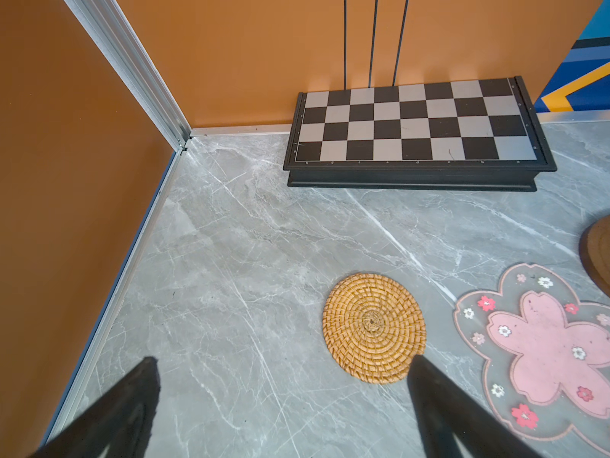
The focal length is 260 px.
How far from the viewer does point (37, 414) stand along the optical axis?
0.313 metres

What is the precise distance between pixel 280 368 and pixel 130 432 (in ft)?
0.743

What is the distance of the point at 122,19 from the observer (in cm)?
35.5

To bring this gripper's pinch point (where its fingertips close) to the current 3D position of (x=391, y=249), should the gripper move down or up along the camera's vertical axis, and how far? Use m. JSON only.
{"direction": "up", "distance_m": 0.026}

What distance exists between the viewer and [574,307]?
0.280 meters

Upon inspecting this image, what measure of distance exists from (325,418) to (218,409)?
0.114 meters

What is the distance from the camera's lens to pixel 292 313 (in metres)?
0.310

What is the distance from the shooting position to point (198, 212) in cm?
39.9

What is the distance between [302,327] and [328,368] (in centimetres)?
4.8

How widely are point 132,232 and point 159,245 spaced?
11.0 centimetres

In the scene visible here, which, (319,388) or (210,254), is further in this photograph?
(210,254)

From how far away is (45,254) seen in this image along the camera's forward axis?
1.021 feet

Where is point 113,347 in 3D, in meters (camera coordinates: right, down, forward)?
(-0.251, 0.145, 0.317)

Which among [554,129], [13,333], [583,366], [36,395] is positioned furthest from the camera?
[554,129]

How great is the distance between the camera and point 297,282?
1.072 feet

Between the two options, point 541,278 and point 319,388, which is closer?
point 319,388

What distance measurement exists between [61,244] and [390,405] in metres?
0.448

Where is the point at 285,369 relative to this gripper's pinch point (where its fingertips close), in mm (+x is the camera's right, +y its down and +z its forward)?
(-14, 95, 190)

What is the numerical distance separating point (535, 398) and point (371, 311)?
150 millimetres

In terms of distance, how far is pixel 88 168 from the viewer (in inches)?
14.06

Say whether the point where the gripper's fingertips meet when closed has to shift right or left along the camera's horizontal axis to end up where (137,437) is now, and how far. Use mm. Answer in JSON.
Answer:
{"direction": "left", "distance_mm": 45}

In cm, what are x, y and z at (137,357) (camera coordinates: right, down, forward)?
(-21.3, 15.1, 30.9)

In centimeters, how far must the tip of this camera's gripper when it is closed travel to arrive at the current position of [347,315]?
21.4

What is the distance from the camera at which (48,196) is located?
12.21 inches

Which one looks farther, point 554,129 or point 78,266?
point 554,129

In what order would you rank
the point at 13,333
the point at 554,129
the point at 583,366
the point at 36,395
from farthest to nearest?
the point at 554,129 > the point at 36,395 > the point at 13,333 > the point at 583,366

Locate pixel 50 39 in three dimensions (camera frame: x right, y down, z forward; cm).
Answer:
(-32.5, -22.6, 29.6)
